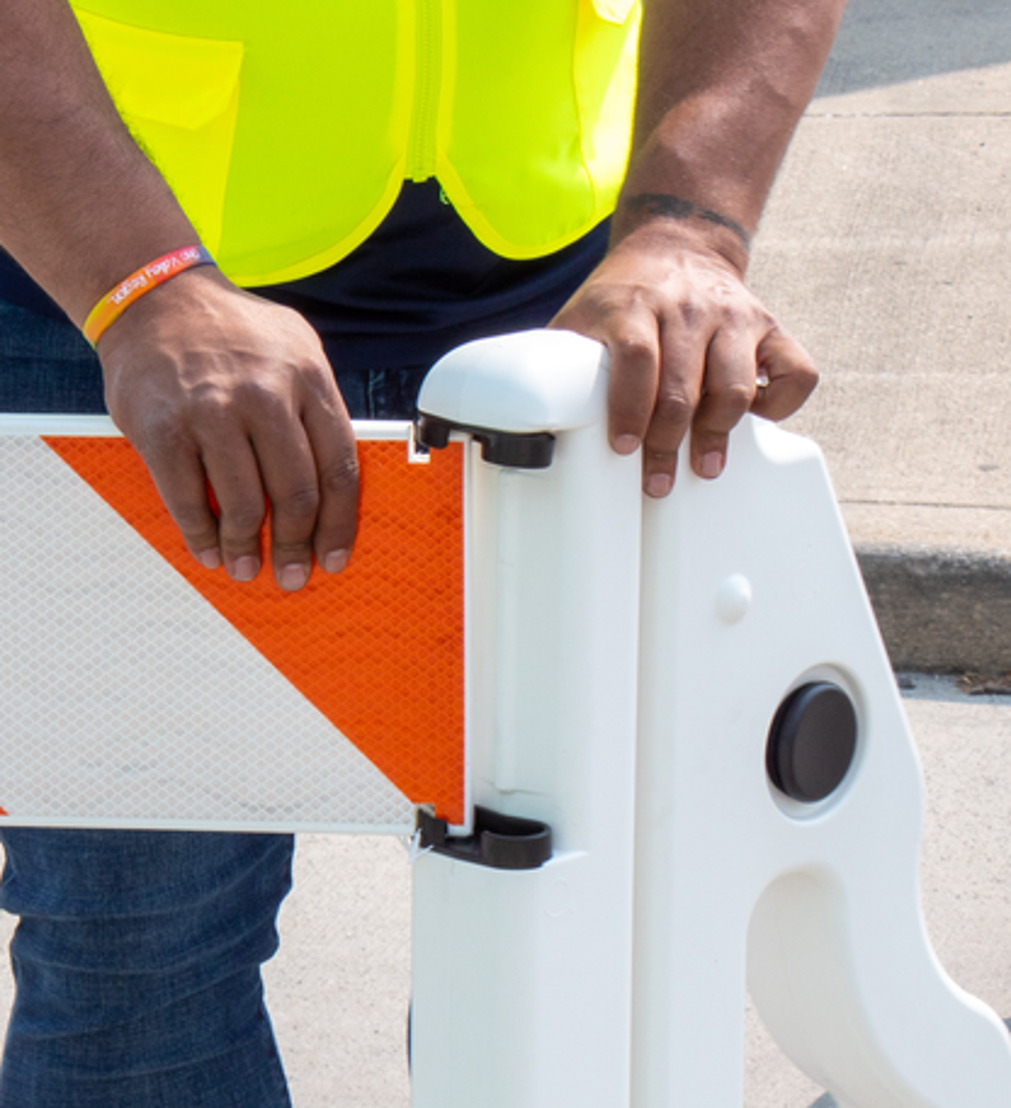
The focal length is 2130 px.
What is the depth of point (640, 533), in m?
1.032
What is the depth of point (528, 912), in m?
1.015
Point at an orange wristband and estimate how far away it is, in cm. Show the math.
Position in the image: (142, 287)
Endpoints: (83, 329), (200, 246)
Apparent span = sqrt((200 - 83)**2 + (329 - 246)**2) = 143 px
Real span ~ 7.1 cm
Distance = focal length * real span / apparent span = 2130 * 7.1 / 143 = 105.8 cm
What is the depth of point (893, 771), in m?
1.173
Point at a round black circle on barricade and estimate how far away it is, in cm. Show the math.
Position in the image: (812, 742)
Endpoints: (798, 798), (827, 681)
Apparent span = sqrt((827 - 798)**2 + (798 - 681)**2) = 121 px
Real span ~ 6.3 cm
Distance = focal length * real span / apparent span = 2130 * 6.3 / 121 = 110.9 cm
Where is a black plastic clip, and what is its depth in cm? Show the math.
Position in the image: (492, 443)
Endpoints: (416, 426), (552, 455)
Apparent span = sqrt((552 - 416)**2 + (455 - 426)**2) = 139 px
Real span ~ 6.5 cm
Distance = focal length * real span / apparent span = 2130 * 6.5 / 139 = 99.6 cm
